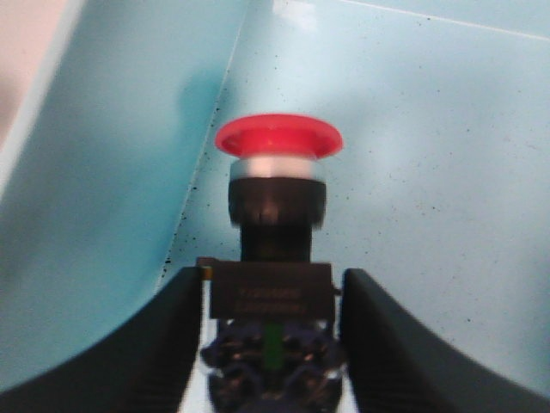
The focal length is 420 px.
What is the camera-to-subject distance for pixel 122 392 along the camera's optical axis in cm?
6.6

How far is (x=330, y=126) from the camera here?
4.88 inches

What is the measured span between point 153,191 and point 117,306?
43 mm

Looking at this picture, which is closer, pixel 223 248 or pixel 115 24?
pixel 115 24

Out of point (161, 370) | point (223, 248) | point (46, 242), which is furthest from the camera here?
point (223, 248)

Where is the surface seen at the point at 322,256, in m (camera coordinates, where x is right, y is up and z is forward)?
(0.022, -0.027, 0.186)

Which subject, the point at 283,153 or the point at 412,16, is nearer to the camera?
the point at 283,153

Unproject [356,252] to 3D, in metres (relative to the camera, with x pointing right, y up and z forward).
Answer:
(0.037, -0.025, 0.186)

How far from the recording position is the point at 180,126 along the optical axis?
16.7 centimetres

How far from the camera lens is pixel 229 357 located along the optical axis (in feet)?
0.34

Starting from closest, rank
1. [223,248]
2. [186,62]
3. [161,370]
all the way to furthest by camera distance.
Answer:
[161,370]
[186,62]
[223,248]

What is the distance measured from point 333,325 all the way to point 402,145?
0.12 metres

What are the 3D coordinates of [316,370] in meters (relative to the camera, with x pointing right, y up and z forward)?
(0.011, -0.041, 0.101)

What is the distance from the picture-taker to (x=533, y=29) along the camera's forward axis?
0.647 feet

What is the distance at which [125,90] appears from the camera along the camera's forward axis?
0.407 ft

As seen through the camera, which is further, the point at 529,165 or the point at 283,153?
the point at 529,165

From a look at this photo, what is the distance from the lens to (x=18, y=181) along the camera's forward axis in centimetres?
9.3

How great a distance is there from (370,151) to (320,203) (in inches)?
3.42

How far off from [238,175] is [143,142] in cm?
4.2

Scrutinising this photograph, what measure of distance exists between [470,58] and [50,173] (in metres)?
0.19

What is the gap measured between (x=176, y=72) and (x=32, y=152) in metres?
0.07

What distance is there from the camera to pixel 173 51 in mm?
147

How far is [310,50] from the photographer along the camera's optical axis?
208mm
